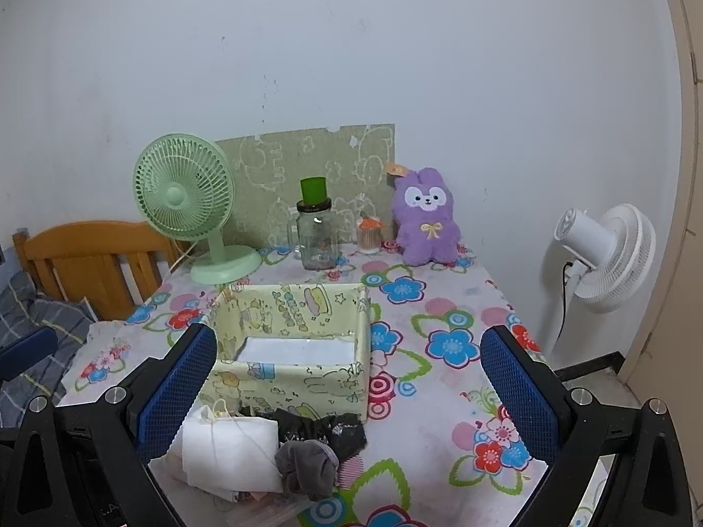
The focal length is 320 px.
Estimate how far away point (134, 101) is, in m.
0.663
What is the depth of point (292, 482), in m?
0.201
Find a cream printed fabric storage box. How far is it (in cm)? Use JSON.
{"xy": [331, 312], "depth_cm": 42.0}
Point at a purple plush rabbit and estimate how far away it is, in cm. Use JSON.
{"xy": [423, 200], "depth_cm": 66.1}
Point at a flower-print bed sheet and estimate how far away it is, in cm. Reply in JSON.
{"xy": [443, 473], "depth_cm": 23.7}
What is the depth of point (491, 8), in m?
0.571
